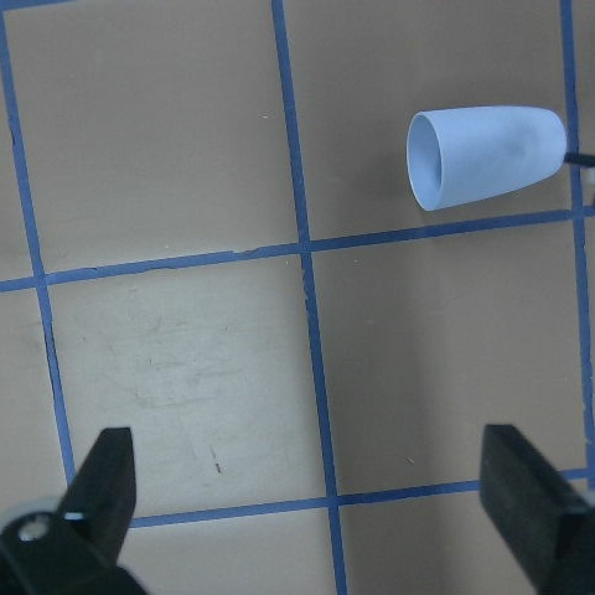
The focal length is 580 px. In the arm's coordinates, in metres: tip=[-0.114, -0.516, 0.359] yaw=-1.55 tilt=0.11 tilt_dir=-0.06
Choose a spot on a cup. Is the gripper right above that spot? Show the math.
Cup: pixel (469, 154)
Where the gripper would land: (284, 301)
Offset right in the image ~ 0.135 m
Offset up in the image ~ 0.114 m
Image right, in the arm's axes = (cos(yaw), sin(yaw)) = (cos(-1.55), sin(-1.55)) = (0.021, -1.000)
Image up, in the arm's axes = (-sin(yaw), cos(yaw)) = (1.000, 0.021)
Move = offset right * image right + offset up * image up = 0.135 * (0.021, -1.000) + 0.114 * (1.000, 0.021) = (0.117, -0.133) m
Target = tip + move = (-0.114, -0.516) + (0.117, -0.133) = (0.003, -0.649) m
Length of the move = sqrt(0.117**2 + (-0.133)**2) = 0.177 m
Lined up (within 0.02 m)? 0.177 >= 0.02, so no
